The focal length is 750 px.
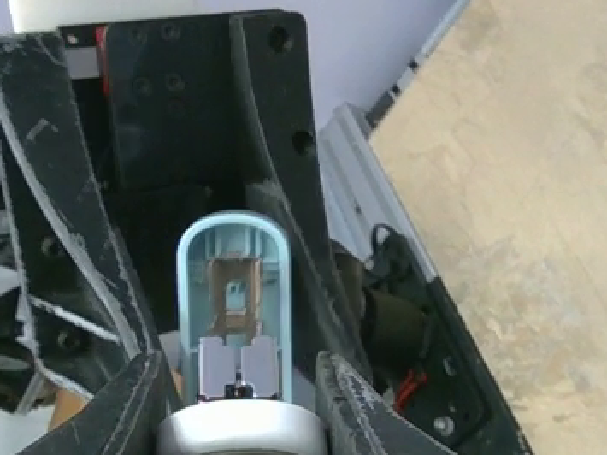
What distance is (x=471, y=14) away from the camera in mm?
673

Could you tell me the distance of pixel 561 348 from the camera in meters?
0.497

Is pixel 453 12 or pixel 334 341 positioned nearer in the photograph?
pixel 334 341

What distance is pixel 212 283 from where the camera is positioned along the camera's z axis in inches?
5.73

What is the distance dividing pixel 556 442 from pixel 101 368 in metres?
0.361

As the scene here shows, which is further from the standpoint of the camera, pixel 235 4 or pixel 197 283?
pixel 235 4

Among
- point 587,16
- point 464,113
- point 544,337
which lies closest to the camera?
point 544,337

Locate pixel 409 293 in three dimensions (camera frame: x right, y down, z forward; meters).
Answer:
(0.086, 0.055, 0.619)

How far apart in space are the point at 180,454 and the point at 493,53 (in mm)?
579

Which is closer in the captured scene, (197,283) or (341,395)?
(341,395)

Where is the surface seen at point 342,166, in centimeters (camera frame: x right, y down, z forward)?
(3.8, -6.1, 77.2)

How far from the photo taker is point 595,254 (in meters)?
0.496

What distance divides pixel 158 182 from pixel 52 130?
4.1 centimetres

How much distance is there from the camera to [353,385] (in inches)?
4.96

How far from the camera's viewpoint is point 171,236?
232mm

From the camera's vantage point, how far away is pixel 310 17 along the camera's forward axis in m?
0.727

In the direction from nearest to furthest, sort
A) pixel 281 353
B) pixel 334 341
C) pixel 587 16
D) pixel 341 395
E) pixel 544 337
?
1. pixel 341 395
2. pixel 281 353
3. pixel 334 341
4. pixel 544 337
5. pixel 587 16

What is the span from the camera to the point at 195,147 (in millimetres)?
230

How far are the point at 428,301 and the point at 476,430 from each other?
0.116 m

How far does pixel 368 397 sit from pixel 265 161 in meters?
0.108

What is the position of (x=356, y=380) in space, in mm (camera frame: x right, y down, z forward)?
(9, 27, 129)

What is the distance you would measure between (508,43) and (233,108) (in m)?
0.447

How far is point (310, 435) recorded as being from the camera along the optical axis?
11.6 cm
